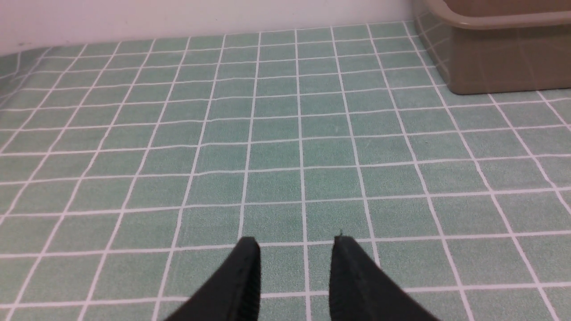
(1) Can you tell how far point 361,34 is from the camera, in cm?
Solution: 51.9
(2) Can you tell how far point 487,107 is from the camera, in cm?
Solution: 38.2
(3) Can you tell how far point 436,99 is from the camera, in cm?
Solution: 39.6
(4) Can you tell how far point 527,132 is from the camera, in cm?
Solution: 35.3
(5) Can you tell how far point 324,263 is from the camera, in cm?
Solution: 26.8
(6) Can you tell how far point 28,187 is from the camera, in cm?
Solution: 33.8
